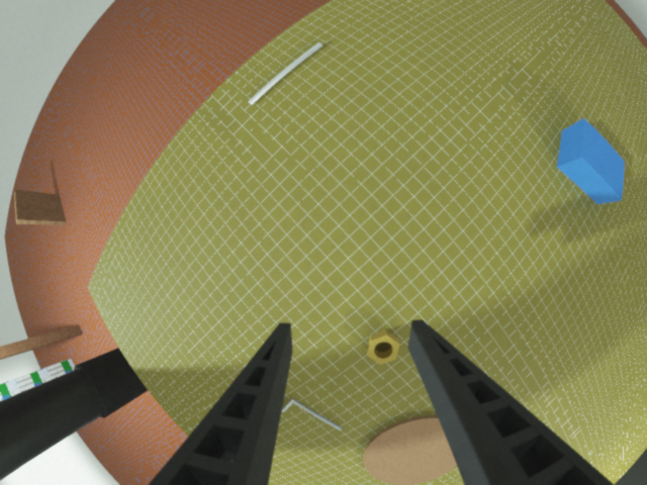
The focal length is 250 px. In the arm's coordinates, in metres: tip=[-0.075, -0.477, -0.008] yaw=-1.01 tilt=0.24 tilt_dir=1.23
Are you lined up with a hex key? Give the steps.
Hex key: at (310, 411)
Where the gripper would land: (357, 299)
Gap right in the image ≈ -0.033 m
Gap up in the image ≈ -0.095 m
Image right, in the arm's axes = (cos(yaw), sin(yaw)) = (cos(-1.01), sin(-1.01)) = (0.532, -0.847)
Image up, in the arm's axes = (-sin(yaw), cos(yaw)) = (0.847, 0.532)
Move = gap right × image right + gap up × image up = -0.033 × (0.532, -0.847) + (-0.095) × (0.847, 0.532) = (-0.098, -0.023) m
Goal = tip + move = (-0.075, -0.477) + (-0.098, -0.023) = (-0.173, -0.500) m
Length of the move = √((-0.098)² + (-0.023)²) = 0.101 m
Lined up (within 0.02 m)? 0.101 ≥ 0.02, so no
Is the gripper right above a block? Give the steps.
Block: at (587, 164)
Where the gripper would land: (357, 299)
Gap right in the image ≈ 0.174 m
Gap up in the image ≈ 0.094 m
Image right, in the arm's axes = (cos(yaw), sin(yaw)) = (cos(-1.01), sin(-1.01)) = (0.532, -0.847)
Image up, in the arm's axes = (-sin(yaw), cos(yaw)) = (0.847, 0.532)
Move = gap right × image right + gap up × image up = 0.174 × (0.532, -0.847) + 0.094 × (0.847, 0.532) = (0.172, -0.097) m
Goal = tip + move = (-0.075, -0.477) + (0.172, -0.097) = (0.097, -0.574) m
Length of the move = √(0.172² + (-0.097)²) = 0.197 m
Lined up (within 0.02 m)? 0.197 ≥ 0.02, so no
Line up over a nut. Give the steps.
Nut: at (383, 355)
Where the gripper would land: (357, 299)
Gap right in the image ≈ 0.019 m
Gap up in the image ≈ -0.038 m
Image right, in the arm's axes = (cos(yaw), sin(yaw)) = (cos(-1.01), sin(-1.01)) = (0.532, -0.847)
Image up, in the arm's axes = (-sin(yaw), cos(yaw)) = (0.847, 0.532)
Move = gap right × image right + gap up × image up = 0.019 × (0.532, -0.847) + (-0.038) × (0.847, 0.532) = (-0.022, -0.036) m
Goal = tip + move = (-0.075, -0.477) + (-0.022, -0.036) = (-0.097, -0.513) m
Length of the move = √((-0.022)² + (-0.036)²) = 0.042 m
Already lined up (within 0.02 m)? 0.042 ≥ 0.02, so no
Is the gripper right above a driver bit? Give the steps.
Driver bit: at (284, 73)
Where the gripper would land: (357, 299)
Gap right in the image ≈ -0.053 m
Gap up in the image ≈ 0.171 m
Image right, in the arm's axes = (cos(yaw), sin(yaw)) = (cos(-1.01), sin(-1.01)) = (0.532, -0.847)
Image up, in the arm's axes = (-sin(yaw), cos(yaw)) = (0.847, 0.532)
Move = gap right × image right + gap up × image up = -0.053 × (0.532, -0.847) + 0.171 × (0.847, 0.532) = (0.117, 0.136) m
Goal = tip + move = (-0.075, -0.477) + (0.117, 0.136) = (0.042, -0.341) m
Length of the move = √(0.117² + 0.136²) = 0.179 m
Lined up (within 0.02 m)? 0.179 ≥ 0.02, so no
